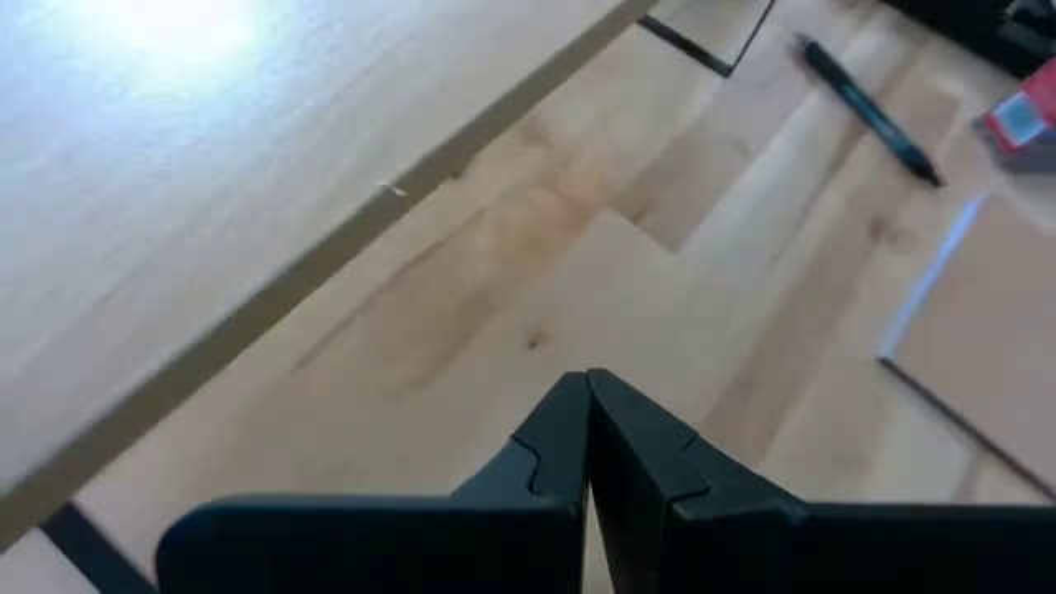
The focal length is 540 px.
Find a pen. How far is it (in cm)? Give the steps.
Pixel: (819, 60)
Edges: (797, 37), (940, 186)
Apparent size = √((940 - 797)² + (186 - 37)²) = 207 px
True size ≈ 14.0 cm
Depth = focal length × true size / apparent size = 540 × 14.0 / 207 = 36.5 cm
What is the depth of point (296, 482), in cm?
20.4
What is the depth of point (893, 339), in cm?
27.3
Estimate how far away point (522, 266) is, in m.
0.26
